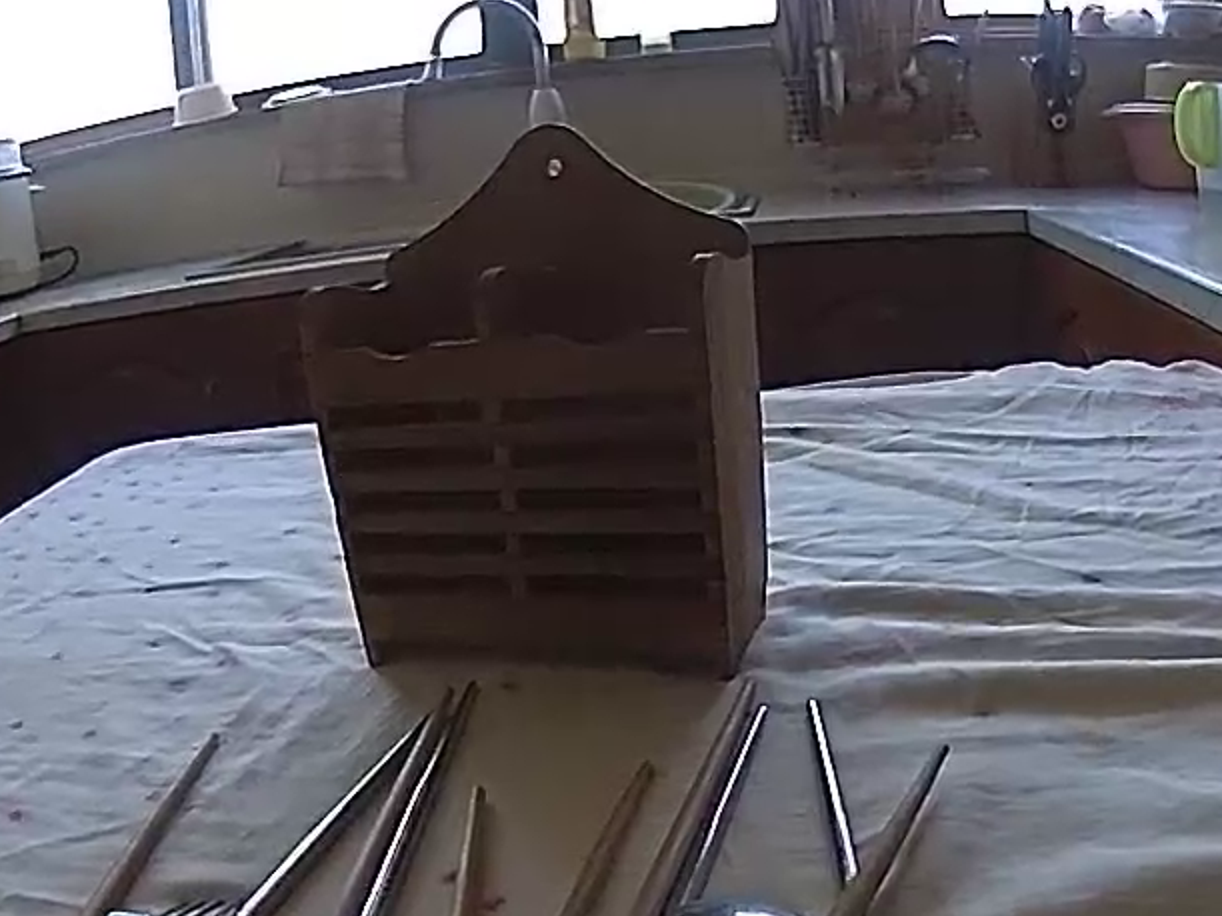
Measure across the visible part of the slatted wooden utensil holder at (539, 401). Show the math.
Physical size ≈ 19.2 cm
Edge pixels: (524, 135), (540, 659)
Size in pixels = √((540 − 524)² + (659 − 135)²) = 524 px
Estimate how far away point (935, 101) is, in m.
1.746
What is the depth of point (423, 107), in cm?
196.4
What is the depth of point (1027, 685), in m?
0.381
